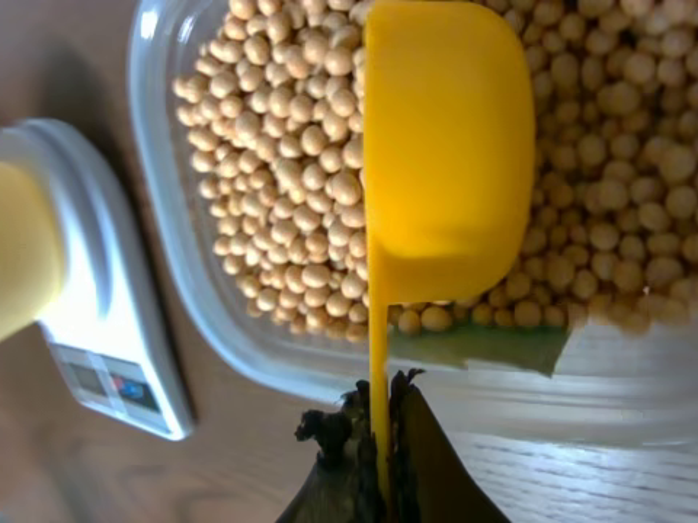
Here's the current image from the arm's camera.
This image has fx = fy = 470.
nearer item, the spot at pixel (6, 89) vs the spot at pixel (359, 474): the spot at pixel (359, 474)
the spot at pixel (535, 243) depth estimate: 107 mm
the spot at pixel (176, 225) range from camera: 149 mm
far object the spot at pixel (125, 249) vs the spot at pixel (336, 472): the spot at pixel (125, 249)
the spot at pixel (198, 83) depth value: 135 mm
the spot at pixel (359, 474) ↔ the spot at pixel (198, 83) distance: 115 mm
